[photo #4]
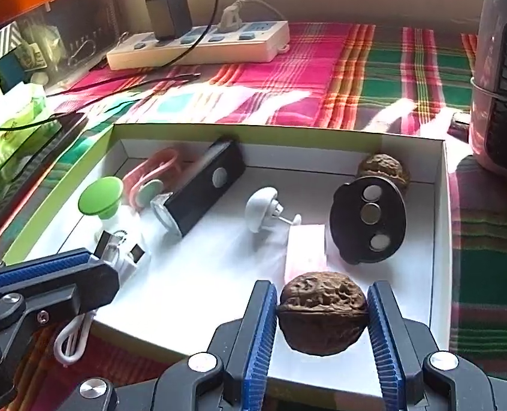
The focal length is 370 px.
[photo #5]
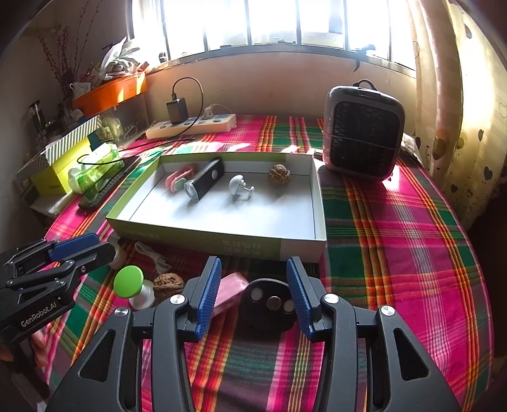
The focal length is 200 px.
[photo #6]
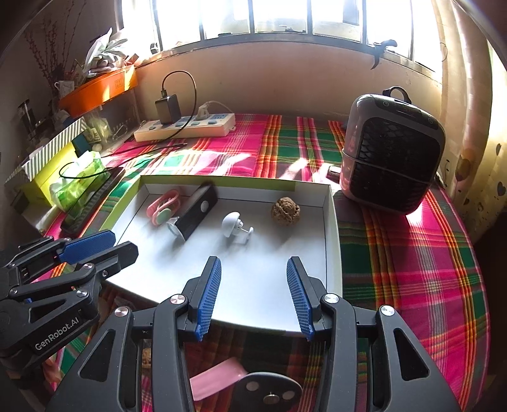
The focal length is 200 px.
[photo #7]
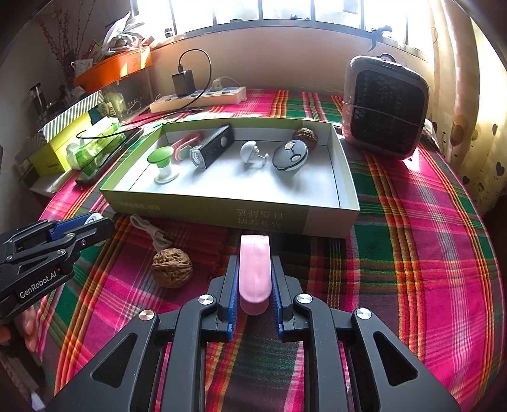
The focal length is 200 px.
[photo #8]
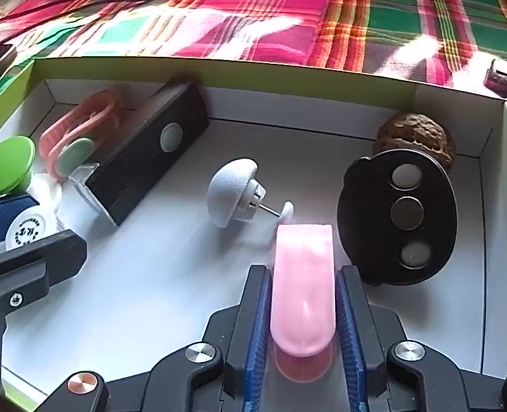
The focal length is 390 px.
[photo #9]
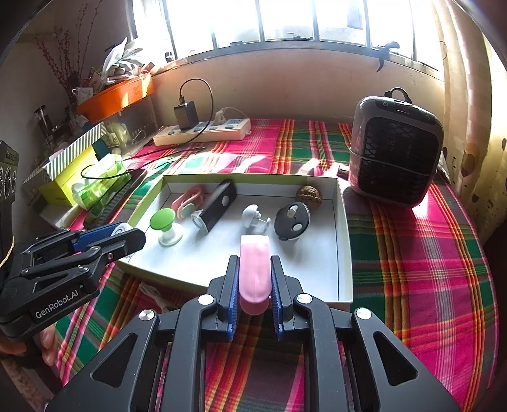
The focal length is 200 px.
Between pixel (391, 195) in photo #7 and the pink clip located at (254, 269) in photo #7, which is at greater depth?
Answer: Pixel (391, 195) in photo #7
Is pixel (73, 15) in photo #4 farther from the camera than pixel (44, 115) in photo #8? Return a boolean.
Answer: True
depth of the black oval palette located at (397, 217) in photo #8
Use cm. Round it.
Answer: 12 cm
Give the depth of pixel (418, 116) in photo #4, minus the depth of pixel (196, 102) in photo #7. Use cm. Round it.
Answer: -13 cm
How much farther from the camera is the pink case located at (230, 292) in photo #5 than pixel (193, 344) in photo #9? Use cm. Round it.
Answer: 9 cm
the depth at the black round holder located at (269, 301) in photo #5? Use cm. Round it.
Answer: 13 cm
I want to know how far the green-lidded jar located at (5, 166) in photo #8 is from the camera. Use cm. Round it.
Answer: 14 cm
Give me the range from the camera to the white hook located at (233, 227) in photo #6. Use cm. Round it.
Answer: 18 cm
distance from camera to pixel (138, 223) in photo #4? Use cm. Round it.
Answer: 24 cm
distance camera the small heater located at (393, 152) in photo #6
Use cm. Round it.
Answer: 15 cm
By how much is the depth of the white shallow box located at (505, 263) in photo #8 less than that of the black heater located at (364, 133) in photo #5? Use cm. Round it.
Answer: 10 cm
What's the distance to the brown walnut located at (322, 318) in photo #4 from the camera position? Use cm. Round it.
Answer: 11 cm
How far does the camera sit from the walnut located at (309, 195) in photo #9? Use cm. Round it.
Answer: 21 cm
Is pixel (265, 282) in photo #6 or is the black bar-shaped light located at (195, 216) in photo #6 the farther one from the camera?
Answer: The black bar-shaped light located at (195, 216) in photo #6
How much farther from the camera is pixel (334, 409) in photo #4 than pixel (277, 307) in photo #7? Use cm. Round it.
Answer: 6 cm
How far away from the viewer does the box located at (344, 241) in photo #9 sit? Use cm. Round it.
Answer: 16 cm
